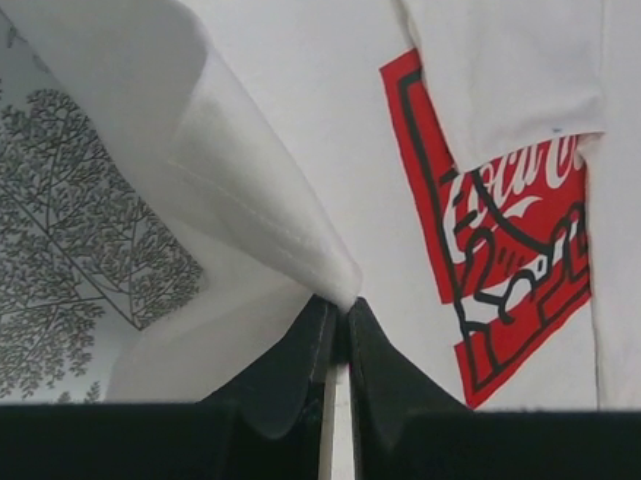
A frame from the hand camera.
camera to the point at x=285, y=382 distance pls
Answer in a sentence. The camera is separated from the point at x=285, y=382 by 8.8 cm.
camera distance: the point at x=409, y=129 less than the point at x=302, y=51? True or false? false
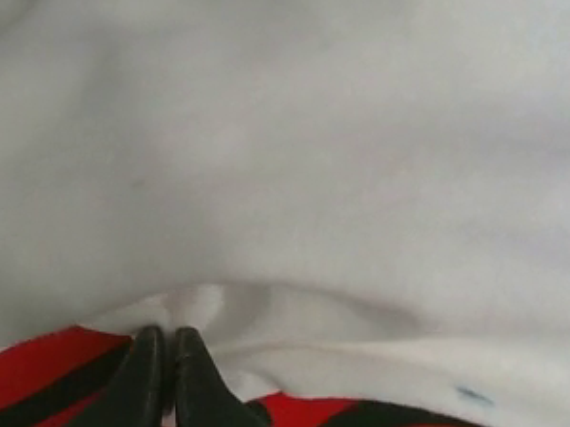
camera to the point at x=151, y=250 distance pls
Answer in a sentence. The camera is separated from the point at x=151, y=250 by 14.9 cm.
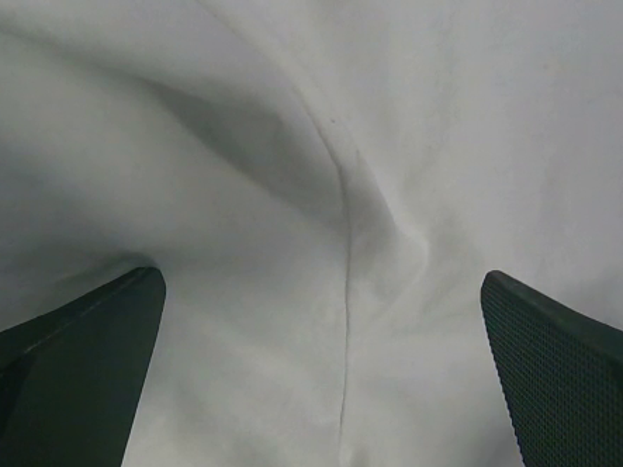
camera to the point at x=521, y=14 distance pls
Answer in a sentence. The camera is separated from the point at x=521, y=14 by 17.7 cm.
